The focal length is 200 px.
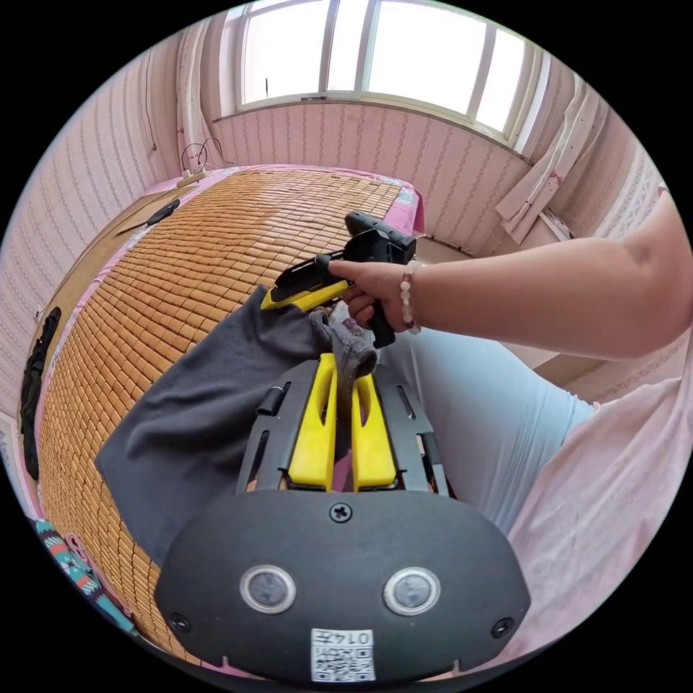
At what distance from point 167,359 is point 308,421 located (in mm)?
383

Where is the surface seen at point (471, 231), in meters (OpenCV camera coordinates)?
(1.085, -1.090, 1.400)

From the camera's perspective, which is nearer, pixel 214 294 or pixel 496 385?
pixel 496 385

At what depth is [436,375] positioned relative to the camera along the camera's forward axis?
0.850 ft

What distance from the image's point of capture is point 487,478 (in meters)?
0.190

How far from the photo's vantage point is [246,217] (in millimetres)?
518

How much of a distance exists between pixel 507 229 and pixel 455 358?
5.358ft

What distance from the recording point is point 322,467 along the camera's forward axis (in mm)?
63

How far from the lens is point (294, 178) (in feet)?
2.274

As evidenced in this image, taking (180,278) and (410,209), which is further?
(410,209)

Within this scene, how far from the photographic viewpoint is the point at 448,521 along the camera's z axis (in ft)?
0.137

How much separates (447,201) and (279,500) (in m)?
1.957

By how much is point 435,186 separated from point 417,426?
6.156ft

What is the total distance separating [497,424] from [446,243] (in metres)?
1.968

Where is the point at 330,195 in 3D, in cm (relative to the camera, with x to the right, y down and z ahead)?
(-6.6, -57.2, 59.8)

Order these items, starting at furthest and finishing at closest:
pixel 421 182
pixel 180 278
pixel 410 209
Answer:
pixel 421 182 > pixel 410 209 > pixel 180 278

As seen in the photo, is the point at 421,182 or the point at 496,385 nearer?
the point at 496,385

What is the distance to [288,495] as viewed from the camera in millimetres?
49

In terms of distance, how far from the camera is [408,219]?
60.1cm

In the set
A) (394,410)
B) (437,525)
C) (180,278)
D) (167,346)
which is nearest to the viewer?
(437,525)

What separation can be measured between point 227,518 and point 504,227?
6.319 feet

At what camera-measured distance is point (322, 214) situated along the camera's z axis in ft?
1.718

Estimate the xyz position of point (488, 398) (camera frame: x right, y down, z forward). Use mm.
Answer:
(179, 55, 221)
